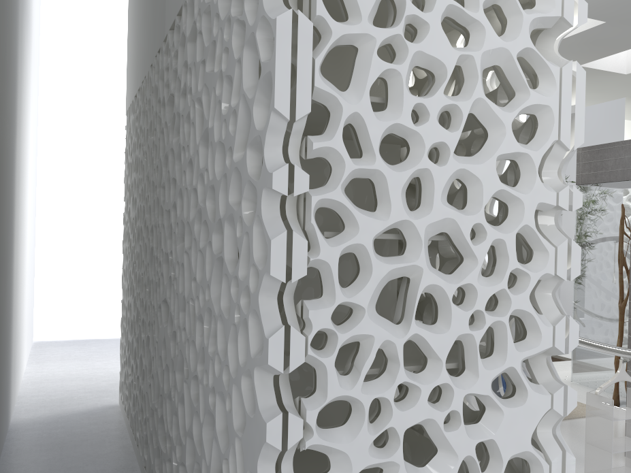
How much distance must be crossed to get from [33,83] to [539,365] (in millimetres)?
8053

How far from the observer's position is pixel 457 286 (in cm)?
210

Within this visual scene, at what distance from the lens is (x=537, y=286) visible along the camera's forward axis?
93.1 inches

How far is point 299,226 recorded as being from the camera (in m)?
1.95

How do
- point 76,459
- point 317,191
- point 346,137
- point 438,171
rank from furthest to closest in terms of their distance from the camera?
point 76,459 → point 346,137 → point 438,171 → point 317,191

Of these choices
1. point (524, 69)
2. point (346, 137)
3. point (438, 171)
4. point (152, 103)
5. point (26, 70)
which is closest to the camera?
point (438, 171)

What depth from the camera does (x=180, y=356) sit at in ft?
10.6

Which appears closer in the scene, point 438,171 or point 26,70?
point 438,171

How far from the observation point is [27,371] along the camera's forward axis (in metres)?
7.90

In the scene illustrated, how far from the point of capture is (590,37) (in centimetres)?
629

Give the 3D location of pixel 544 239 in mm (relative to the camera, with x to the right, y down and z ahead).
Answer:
(855, 10, 2247)

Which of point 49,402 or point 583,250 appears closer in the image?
point 49,402

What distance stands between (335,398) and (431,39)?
1238 mm

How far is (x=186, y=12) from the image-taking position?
336cm

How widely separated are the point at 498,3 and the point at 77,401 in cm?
600

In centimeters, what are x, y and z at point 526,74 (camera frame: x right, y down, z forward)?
(86, -66, 247)

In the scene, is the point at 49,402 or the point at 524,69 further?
the point at 49,402

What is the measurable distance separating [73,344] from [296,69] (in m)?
9.04

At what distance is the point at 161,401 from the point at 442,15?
114 inches

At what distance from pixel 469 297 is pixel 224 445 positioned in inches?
43.4

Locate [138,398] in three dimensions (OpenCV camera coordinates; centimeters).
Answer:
(-142, 130, 486)

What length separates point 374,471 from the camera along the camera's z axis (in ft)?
8.00

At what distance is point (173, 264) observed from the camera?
3.49m
